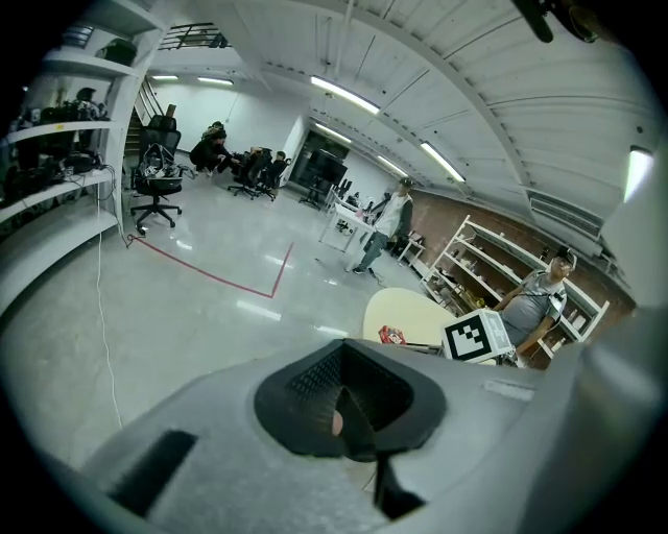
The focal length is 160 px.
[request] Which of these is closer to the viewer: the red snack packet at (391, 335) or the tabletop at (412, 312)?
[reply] the red snack packet
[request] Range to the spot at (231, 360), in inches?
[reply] 28.7 in
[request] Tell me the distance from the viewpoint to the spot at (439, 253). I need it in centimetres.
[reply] 389.8 cm
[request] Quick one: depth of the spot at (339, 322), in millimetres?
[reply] 1440 mm
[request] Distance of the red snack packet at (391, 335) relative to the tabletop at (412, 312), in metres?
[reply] 0.464 m
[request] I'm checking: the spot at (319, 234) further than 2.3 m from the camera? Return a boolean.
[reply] true
